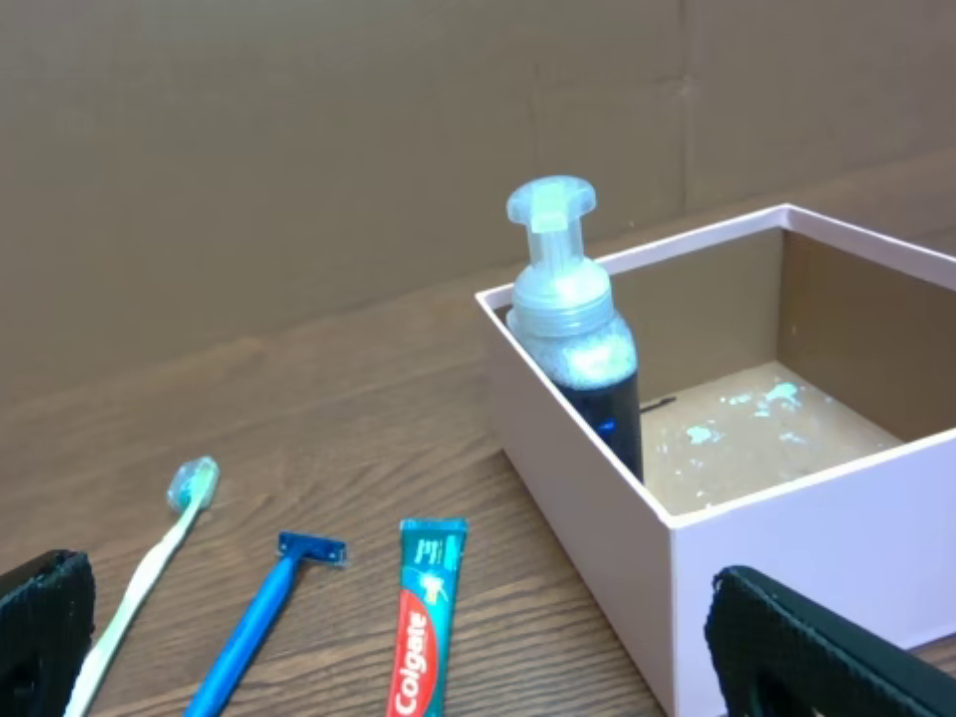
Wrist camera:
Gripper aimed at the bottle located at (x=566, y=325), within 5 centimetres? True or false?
False
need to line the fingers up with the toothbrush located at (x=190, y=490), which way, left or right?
left
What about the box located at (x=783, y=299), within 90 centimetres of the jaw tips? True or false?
True
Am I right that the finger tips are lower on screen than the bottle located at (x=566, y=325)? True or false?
True
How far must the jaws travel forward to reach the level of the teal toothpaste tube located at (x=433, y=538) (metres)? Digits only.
0.187
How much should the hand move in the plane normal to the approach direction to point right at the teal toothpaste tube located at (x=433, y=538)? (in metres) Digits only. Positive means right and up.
(0.018, -0.156)
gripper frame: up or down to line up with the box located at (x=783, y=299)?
down
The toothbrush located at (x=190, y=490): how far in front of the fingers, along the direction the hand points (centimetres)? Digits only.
26.1
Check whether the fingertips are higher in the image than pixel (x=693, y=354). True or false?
False
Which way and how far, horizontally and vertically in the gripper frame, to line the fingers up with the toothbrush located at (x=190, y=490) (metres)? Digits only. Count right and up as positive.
(-0.133, -0.182)
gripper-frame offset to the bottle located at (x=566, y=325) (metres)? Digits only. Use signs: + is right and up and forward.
(0.070, -0.034, 0.179)
